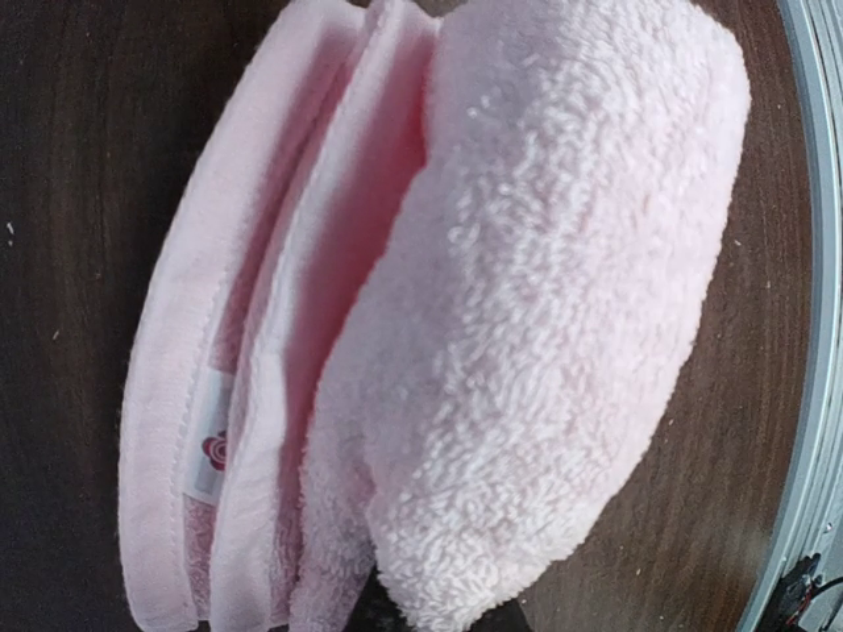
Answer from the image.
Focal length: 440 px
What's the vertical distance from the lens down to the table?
It's 10.1 cm up.
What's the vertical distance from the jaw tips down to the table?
I'd estimate 2.2 cm.
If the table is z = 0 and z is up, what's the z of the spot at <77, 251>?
Its height is 0.0 cm.
